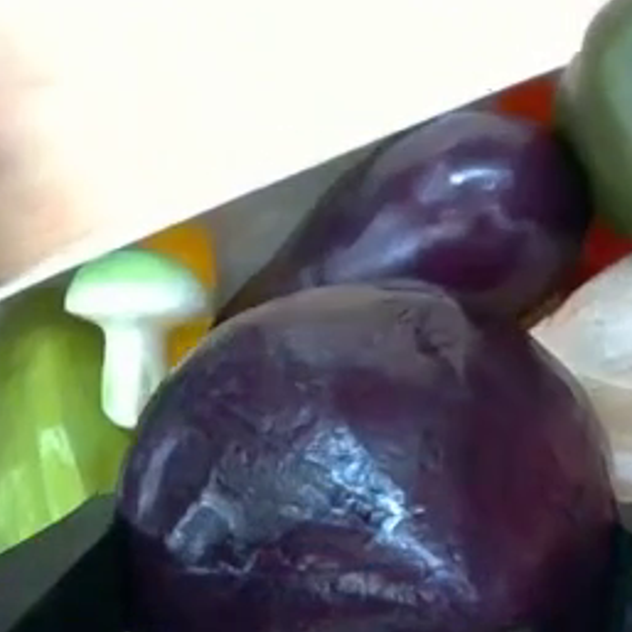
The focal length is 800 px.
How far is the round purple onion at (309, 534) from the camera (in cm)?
9.1
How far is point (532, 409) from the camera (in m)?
0.090
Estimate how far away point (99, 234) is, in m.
0.223
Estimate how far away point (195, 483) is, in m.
0.090
